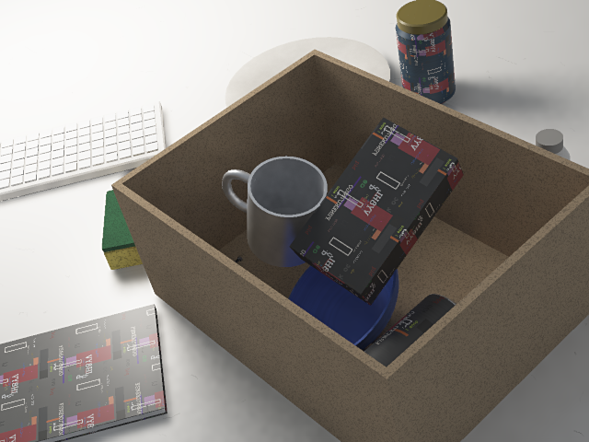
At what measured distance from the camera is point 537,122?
1227mm

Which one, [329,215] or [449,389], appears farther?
[329,215]

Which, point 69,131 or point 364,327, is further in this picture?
point 69,131

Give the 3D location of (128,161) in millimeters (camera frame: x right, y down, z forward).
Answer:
(-226, -81, 1297)

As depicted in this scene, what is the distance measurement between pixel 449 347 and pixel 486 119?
51.8 cm

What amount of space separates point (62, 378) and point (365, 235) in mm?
371

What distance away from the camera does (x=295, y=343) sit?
0.864 m

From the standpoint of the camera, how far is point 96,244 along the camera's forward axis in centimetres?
120.3

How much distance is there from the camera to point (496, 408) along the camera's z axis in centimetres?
92.0

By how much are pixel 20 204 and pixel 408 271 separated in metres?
0.550

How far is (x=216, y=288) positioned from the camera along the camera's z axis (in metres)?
0.941

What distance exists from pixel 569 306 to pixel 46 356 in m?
0.564

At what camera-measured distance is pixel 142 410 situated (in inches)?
38.67

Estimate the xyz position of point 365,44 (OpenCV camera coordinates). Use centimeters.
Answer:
(10.5, -25.9, 140.0)

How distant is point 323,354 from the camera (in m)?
0.829

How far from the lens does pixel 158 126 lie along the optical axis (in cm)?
134.4

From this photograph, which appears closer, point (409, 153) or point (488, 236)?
point (409, 153)
